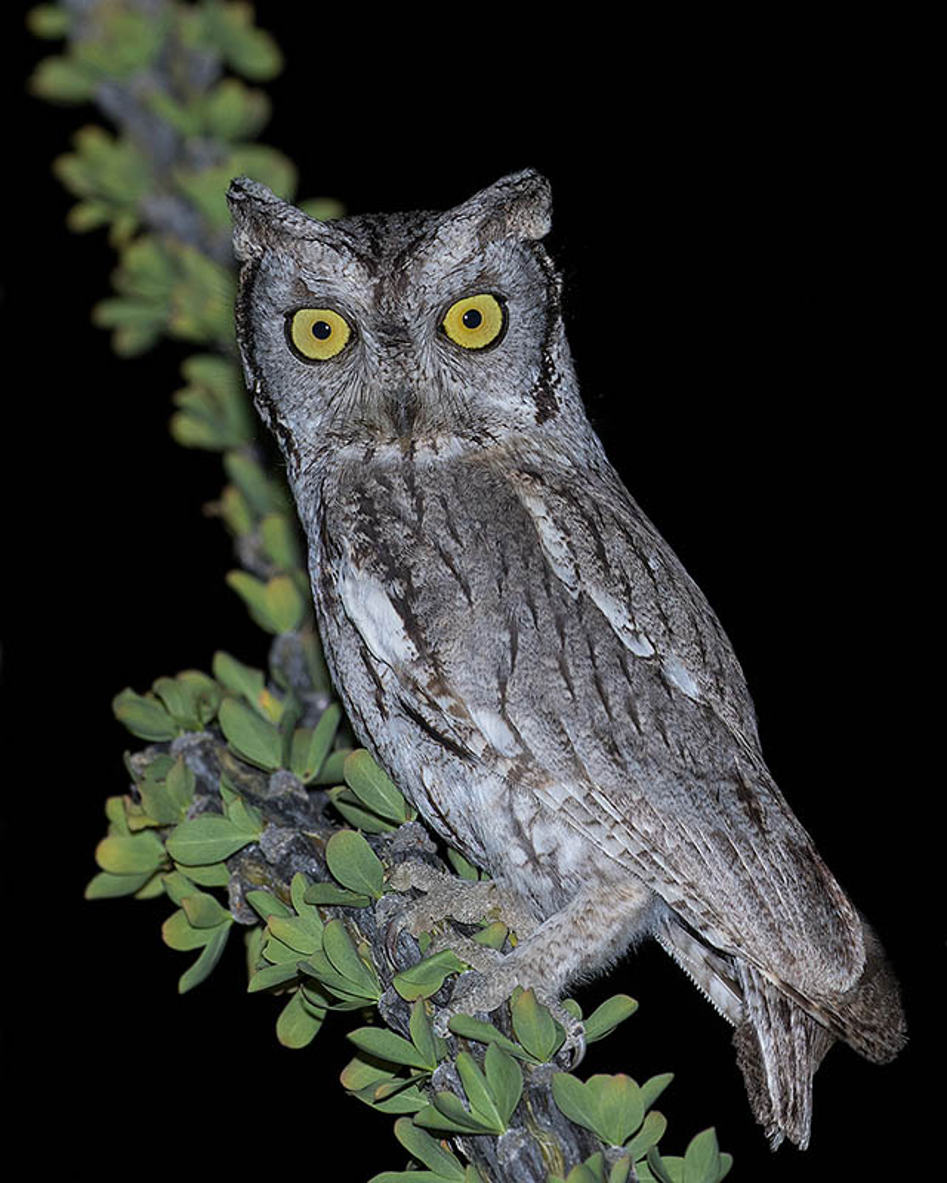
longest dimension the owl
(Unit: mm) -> 220mm.
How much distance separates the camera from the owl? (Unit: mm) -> It's about 363mm away.
